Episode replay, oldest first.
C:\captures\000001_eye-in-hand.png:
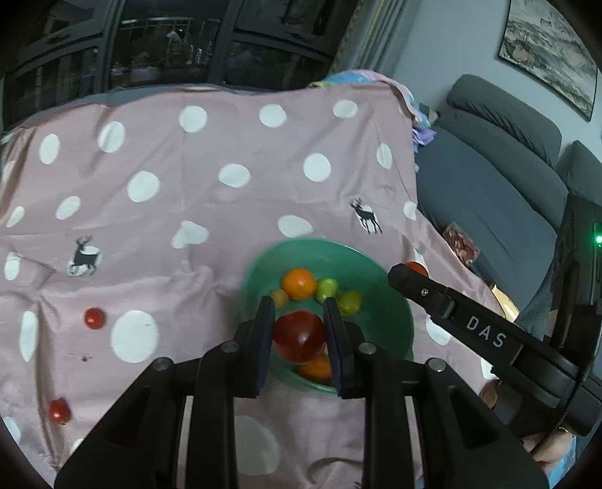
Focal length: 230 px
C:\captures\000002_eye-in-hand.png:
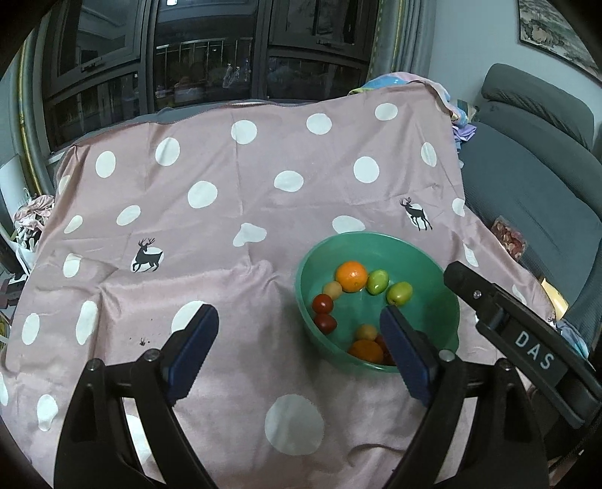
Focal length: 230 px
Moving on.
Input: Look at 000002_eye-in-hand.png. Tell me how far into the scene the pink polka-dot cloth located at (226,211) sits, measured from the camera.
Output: In camera coordinates, the pink polka-dot cloth located at (226,211) has a depth of 17.7 inches.
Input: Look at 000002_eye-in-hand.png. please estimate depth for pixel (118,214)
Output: Judging by eye, pixel (118,214) is 16.7 inches from the camera.
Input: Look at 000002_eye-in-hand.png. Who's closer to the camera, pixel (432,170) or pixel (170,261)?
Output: Out of pixel (432,170) and pixel (170,261), closest to the camera is pixel (170,261).
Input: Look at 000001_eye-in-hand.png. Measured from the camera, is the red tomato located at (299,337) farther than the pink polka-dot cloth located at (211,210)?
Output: no
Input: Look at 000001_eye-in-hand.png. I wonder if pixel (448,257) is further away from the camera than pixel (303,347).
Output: yes
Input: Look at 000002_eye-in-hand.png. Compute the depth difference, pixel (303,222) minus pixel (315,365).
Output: Depth-wise, pixel (303,222) exceeds pixel (315,365) by 8.4 inches.
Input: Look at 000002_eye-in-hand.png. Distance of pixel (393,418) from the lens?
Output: Pixel (393,418) is at a depth of 7.5 inches.
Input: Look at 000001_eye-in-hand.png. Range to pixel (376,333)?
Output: From the lens, pixel (376,333) is about 11.6 inches away.
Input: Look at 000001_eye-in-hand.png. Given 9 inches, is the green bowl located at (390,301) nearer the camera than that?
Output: no
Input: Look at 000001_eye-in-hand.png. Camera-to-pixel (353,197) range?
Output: Seen from the camera, pixel (353,197) lies at a depth of 21.6 inches.
